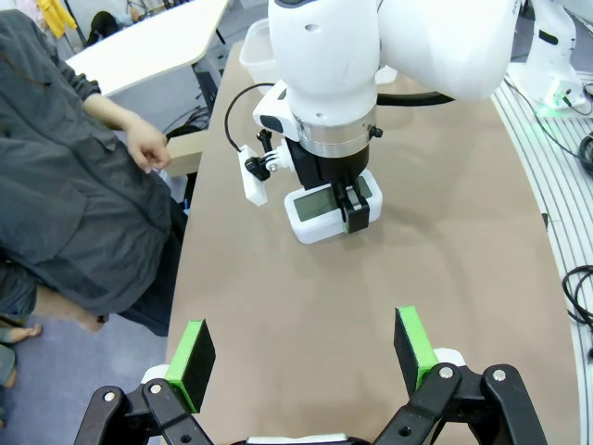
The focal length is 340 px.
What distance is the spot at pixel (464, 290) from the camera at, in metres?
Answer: 0.421 m.
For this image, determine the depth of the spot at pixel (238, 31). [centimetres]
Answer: 270.1 cm.
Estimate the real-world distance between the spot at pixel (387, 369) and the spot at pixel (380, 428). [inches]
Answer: 3.1 in.
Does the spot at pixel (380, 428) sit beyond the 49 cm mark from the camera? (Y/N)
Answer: N.
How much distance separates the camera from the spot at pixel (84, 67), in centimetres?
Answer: 113.3 cm.
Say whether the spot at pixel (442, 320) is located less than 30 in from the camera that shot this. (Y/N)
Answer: Y.
